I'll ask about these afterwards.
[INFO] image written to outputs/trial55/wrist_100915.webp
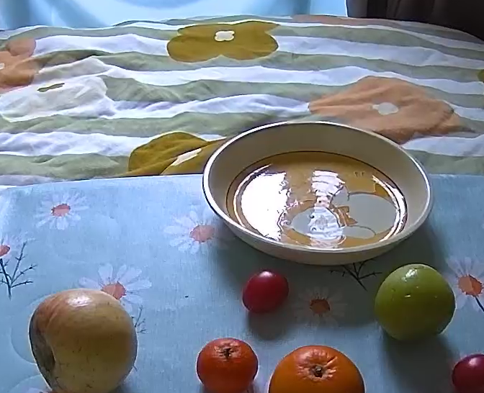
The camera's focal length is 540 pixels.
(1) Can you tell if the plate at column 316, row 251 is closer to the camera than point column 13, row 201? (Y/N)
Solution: Y
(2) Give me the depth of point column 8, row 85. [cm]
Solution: Around 119.6 centimeters
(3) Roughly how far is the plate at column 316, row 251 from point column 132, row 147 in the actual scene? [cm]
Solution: Around 61.6 centimeters
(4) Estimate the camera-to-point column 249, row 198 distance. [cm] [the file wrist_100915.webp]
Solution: Around 48.2 centimeters
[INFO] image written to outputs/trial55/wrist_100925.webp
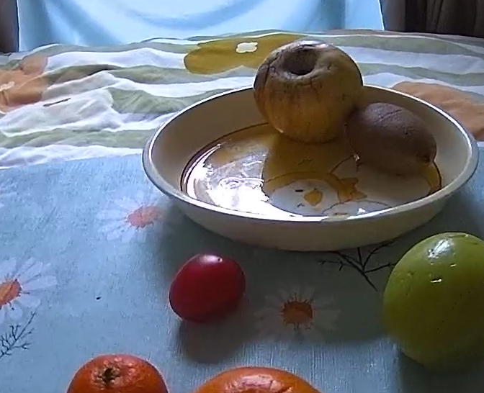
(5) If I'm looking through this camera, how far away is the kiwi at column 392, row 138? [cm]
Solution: Around 31.0 centimeters
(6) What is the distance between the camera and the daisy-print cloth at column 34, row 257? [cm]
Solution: Around 29.8 centimeters
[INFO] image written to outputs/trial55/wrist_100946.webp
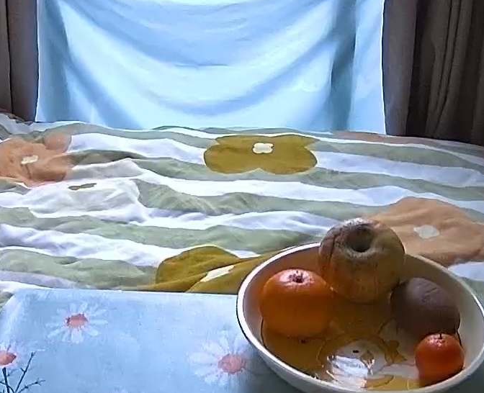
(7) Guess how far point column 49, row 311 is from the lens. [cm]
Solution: Around 44.3 centimeters
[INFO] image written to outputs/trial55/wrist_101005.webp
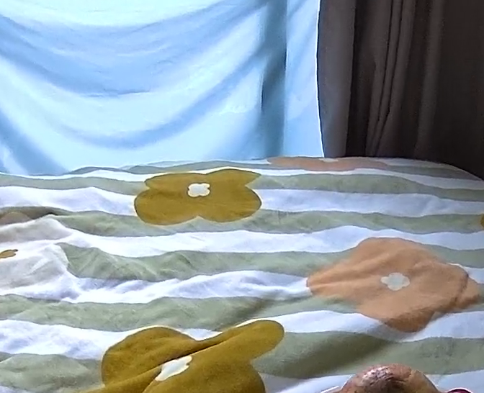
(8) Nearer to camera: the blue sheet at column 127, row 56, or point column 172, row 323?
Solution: Point column 172, row 323
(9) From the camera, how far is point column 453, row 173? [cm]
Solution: Around 134.4 centimeters
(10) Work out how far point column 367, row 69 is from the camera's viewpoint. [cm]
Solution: Around 144.5 centimeters
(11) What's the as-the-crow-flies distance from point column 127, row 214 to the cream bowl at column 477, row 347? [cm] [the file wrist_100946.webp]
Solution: Around 77.7 centimeters
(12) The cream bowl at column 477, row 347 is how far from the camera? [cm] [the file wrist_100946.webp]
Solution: Around 35.8 centimeters
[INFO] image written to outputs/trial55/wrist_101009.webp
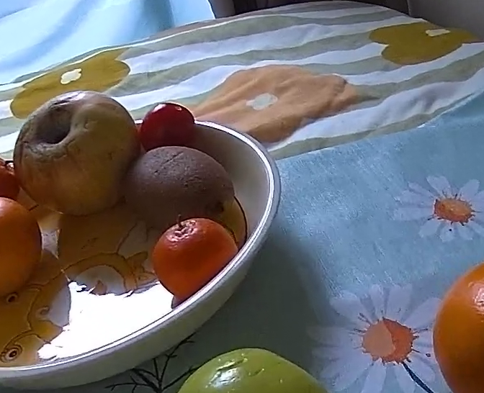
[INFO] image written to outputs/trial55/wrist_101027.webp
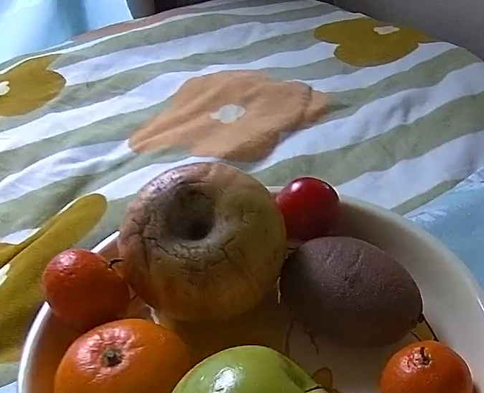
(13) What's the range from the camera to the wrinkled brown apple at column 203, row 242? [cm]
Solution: Around 21.3 centimeters
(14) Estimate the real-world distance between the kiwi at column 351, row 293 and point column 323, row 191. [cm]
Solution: Around 5.6 centimeters
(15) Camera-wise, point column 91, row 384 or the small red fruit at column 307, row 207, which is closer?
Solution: Point column 91, row 384
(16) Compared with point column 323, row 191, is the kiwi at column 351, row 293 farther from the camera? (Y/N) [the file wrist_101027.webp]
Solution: N
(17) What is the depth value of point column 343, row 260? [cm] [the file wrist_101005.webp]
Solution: Around 92.4 centimeters
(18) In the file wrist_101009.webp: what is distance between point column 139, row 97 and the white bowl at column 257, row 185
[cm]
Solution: Around 72.8 centimeters
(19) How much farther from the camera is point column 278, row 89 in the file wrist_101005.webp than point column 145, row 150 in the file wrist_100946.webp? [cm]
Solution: 31.8 centimeters
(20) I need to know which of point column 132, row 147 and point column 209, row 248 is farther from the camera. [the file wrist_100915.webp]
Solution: Point column 132, row 147
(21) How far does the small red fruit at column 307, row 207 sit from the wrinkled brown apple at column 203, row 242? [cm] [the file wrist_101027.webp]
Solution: Around 5.7 centimeters
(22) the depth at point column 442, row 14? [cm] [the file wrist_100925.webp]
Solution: Around 140.2 centimeters
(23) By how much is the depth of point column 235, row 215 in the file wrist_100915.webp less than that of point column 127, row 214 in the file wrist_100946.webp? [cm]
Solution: 56.4 centimeters
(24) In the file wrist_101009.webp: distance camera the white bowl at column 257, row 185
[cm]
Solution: Around 25.9 centimeters
